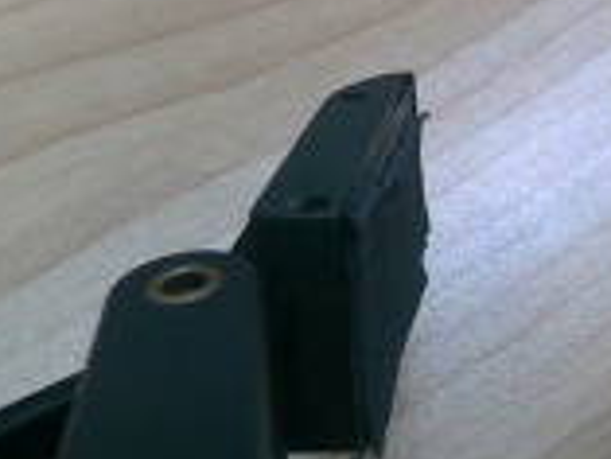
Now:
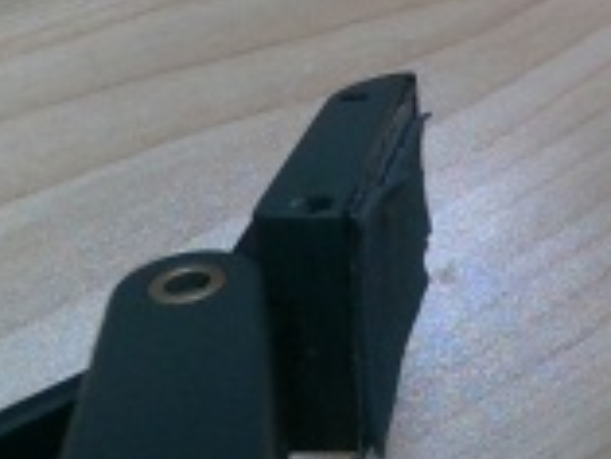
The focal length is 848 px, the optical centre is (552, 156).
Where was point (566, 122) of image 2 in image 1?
[503, 103]
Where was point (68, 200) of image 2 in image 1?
out of view
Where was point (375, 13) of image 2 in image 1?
out of view
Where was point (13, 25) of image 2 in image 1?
out of view
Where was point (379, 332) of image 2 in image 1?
on the gripper
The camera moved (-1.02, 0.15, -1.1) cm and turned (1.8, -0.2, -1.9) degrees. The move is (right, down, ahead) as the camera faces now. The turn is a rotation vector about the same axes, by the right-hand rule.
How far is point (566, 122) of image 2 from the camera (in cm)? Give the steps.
Same point in image 1: (503, 103)
Lens distortion: small
Corrected for the turn = (503, 103) rotated by (-1.8, 0.2, 1.9) degrees = (507, 128)
Parallax in x = 507 − 566 = -59 px
Pixels from centre = 507 − 552 = -45 px
Depth = (focal length × move right − pixels from centre × move ahead) ÷ parallax = (848 × (-1.02) − (-45) × (-1.1)) ÷ (-59) = (-864.96 − 49.5) ÷ (-59) = -914.46 ÷ (-59) = 15.5 cm
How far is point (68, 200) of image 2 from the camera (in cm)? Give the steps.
Same point in image 1: out of view, so can't triangulate
Estimated depth ≈ 12.8 cm
